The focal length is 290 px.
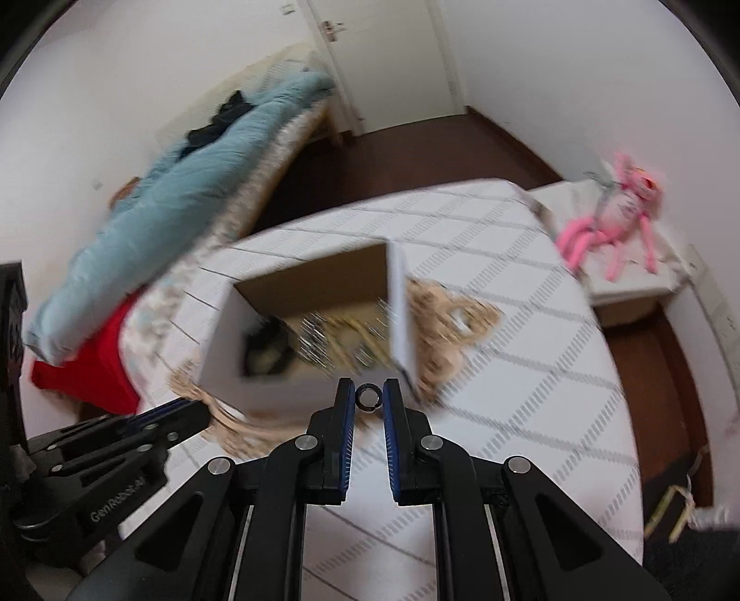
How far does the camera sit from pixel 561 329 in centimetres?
20.8

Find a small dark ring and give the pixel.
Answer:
(366, 397)

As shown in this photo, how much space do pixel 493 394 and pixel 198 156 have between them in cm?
81.5

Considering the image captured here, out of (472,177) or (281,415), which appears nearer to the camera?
(281,415)

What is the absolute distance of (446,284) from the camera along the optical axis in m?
0.277

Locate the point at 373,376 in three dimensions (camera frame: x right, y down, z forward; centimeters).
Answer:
(0.3, 3.7, 17.1)

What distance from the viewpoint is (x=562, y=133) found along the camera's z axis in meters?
0.731

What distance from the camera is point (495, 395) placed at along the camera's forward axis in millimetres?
199

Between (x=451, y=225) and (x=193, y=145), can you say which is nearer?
(x=451, y=225)

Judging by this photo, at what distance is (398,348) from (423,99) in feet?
7.572

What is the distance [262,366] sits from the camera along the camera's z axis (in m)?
0.283

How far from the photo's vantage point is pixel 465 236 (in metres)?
0.309

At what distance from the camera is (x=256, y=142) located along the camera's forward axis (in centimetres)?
74.0

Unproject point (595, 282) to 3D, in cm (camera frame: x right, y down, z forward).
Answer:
(48.6, -6.9, 46.3)

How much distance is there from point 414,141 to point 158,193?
1.640 metres

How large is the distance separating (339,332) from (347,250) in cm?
8.1

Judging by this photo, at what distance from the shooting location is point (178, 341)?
0.362 m
